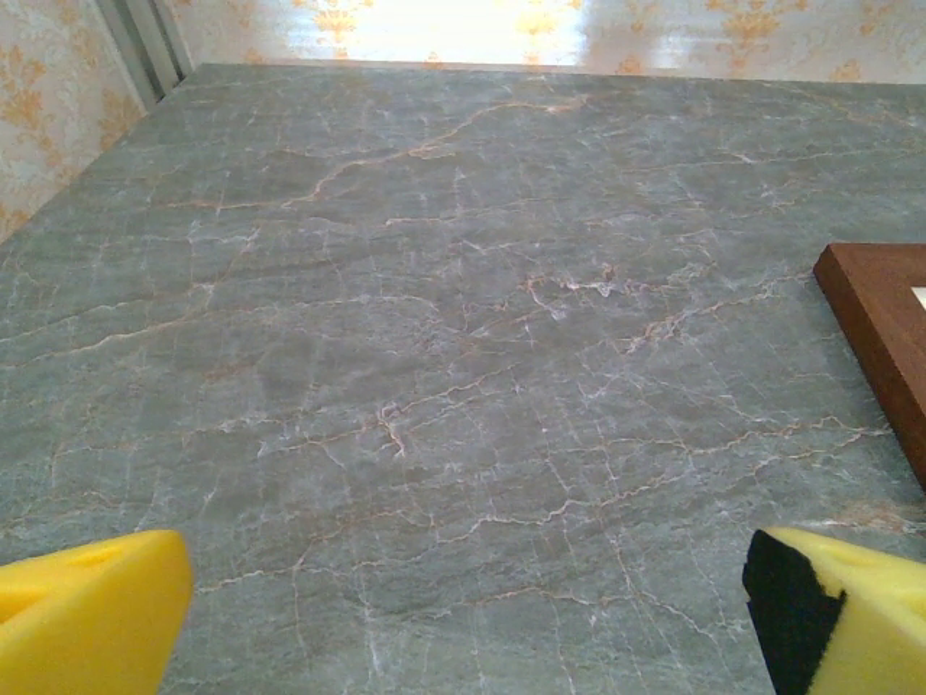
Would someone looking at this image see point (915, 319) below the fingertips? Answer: No.
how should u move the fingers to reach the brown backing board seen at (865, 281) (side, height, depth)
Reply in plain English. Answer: 15.5 centimeters to the right, 0.1 centimeters up and 14.0 centimeters forward in the hand's frame.
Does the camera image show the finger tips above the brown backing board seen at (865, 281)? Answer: No.
